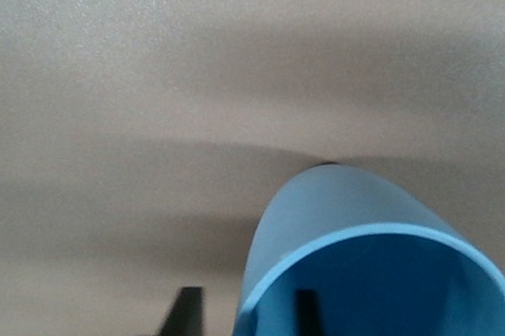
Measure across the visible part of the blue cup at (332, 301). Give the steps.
True size ≈ 6.9 cm
Edges: (237, 320), (498, 269)
Size in the image = sqrt((498 - 237)^2 + (320 - 269)^2) = 266 px
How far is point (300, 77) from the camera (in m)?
0.220
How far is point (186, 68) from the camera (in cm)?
21.7
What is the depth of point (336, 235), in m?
0.129
